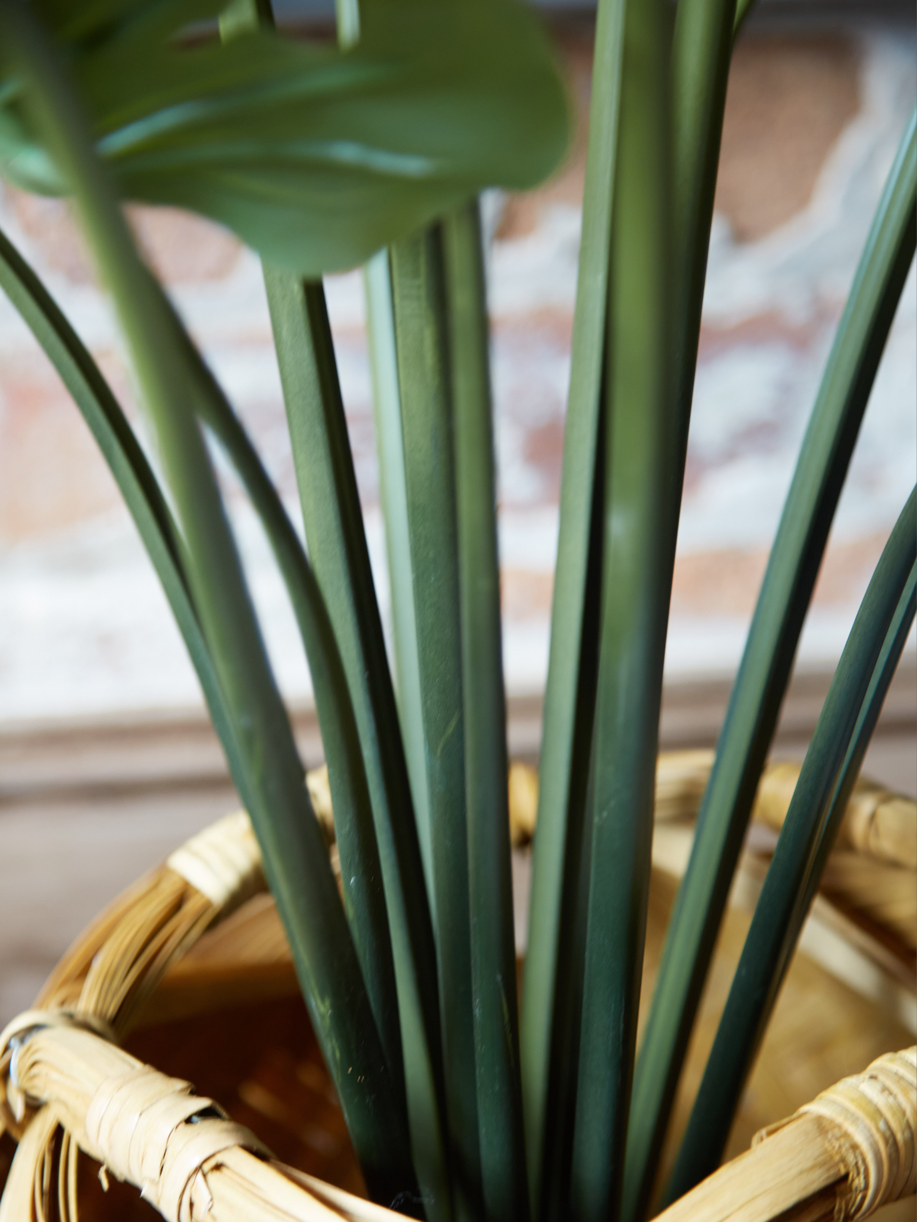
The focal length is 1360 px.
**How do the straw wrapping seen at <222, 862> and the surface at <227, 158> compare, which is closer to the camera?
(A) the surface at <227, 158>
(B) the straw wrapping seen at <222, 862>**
(A)

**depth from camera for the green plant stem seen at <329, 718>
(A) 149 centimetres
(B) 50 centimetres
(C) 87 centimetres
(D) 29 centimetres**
(D)

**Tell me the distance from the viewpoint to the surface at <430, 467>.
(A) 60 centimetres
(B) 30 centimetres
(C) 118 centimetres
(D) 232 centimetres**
(B)

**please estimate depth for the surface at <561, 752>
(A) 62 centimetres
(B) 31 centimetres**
(B)

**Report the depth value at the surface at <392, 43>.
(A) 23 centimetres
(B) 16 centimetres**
(A)

